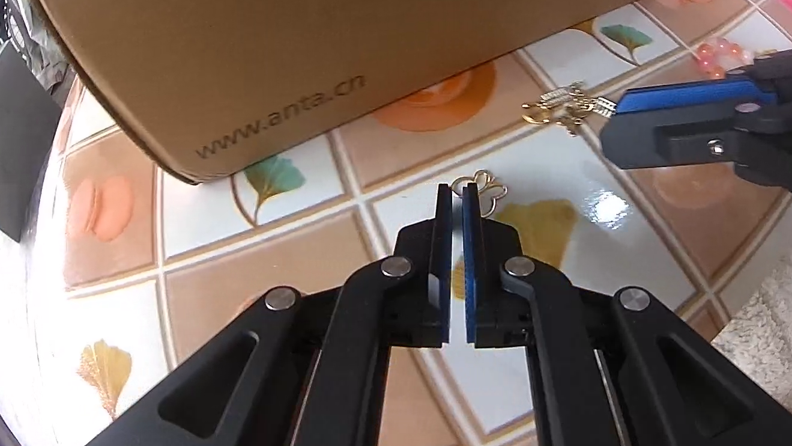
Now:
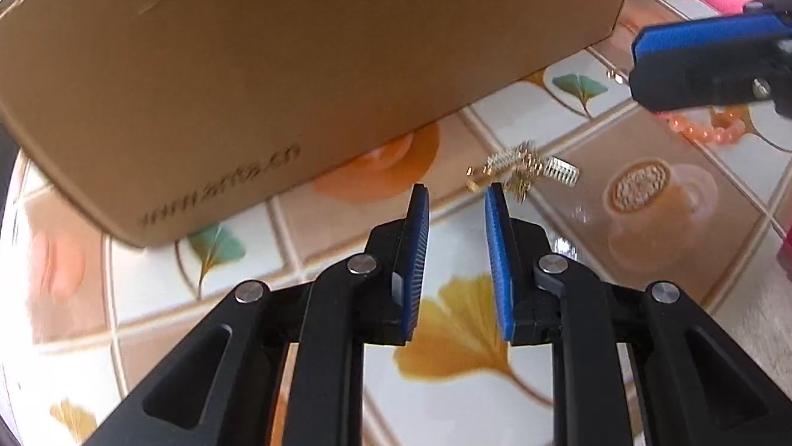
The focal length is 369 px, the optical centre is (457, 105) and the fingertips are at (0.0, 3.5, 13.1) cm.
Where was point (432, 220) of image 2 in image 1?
[493, 148]
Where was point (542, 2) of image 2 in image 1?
out of view
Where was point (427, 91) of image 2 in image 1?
[485, 32]
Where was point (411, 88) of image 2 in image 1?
[470, 25]
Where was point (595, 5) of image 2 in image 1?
out of view
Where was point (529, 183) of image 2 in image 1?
[580, 118]
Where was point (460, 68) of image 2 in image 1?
[516, 12]
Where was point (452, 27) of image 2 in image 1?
out of view
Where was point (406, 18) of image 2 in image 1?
out of view
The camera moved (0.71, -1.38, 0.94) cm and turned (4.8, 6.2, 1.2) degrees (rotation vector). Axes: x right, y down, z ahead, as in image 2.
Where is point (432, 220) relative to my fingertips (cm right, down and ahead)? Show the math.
Match in image 1: (493, 148)
Lens distortion: too large to triangulate
Depth by eye ~ 13.5 cm
Right of the camera ~ -0.9 cm
Down from the camera ~ 4.4 cm
Offset = (right, down, depth) - fingertips = (-0.9, 4.4, 13.5) - (0.0, 3.5, 13.1) = (-0.9, 0.9, 0.4) cm
Would the fingertips close on that exact spot? yes
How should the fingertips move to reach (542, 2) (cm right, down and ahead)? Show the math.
Match in image 1: out of view, so can't triangulate
Depth by eye ~ 15.9 cm
Right of the camera ~ 3.8 cm
Down from the camera ~ -4.6 cm
Offset = (right, down, depth) - fingertips = (3.8, -4.6, 15.9) - (0.0, 3.5, 13.1) = (3.8, -8.1, 2.8) cm
Would the fingertips close on that exact spot? no
